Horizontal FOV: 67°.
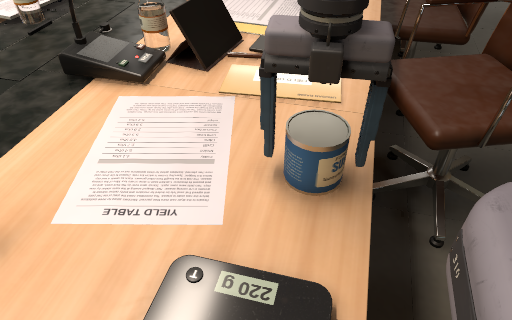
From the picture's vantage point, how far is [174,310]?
14.46 inches

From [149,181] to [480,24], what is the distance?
10.402 ft

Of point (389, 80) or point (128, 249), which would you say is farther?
point (128, 249)

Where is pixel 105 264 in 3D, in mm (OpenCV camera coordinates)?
(-166, 115, 428)

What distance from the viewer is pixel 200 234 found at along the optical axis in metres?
0.459

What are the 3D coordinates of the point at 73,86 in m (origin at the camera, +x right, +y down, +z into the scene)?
(-0.342, -0.138, 0.726)

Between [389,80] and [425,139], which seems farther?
[425,139]

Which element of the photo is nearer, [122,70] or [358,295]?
[358,295]

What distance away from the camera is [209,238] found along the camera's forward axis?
0.454 metres

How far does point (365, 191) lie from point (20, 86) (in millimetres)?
650

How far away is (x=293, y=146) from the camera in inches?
18.61

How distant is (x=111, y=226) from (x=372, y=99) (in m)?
0.341

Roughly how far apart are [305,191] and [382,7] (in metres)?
1.728

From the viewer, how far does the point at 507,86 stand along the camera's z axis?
123.3 centimetres

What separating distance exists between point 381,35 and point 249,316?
298mm

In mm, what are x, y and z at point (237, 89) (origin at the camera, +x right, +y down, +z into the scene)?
(-34, -129, 707)

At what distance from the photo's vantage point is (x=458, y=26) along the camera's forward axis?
5.702 ft

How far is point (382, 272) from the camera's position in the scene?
128.0 cm

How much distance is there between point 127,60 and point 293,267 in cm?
52.9

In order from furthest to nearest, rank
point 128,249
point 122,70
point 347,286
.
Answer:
point 122,70, point 128,249, point 347,286

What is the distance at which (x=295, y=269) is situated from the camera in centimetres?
42.2

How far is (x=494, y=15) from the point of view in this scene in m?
3.039

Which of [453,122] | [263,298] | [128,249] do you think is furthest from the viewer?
[453,122]
